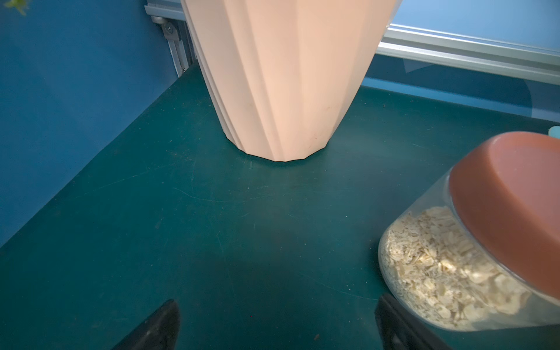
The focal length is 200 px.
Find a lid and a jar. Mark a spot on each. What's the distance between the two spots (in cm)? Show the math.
Lid: pixel (504, 181), depth ≈ 8.4 cm
Jar: pixel (469, 250), depth ≈ 9.5 cm
Gap across the image ≈ 3.2 cm
Depth gap = 9.5 - 8.4 = 1.1 cm
Distance = sqrt(gap across the image^2 + depth gap^2) = sqrt(3.2^2 + 1.1^2) = 3.4 cm
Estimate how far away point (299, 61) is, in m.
0.12
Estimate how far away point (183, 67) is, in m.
0.35
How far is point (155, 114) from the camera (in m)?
0.26
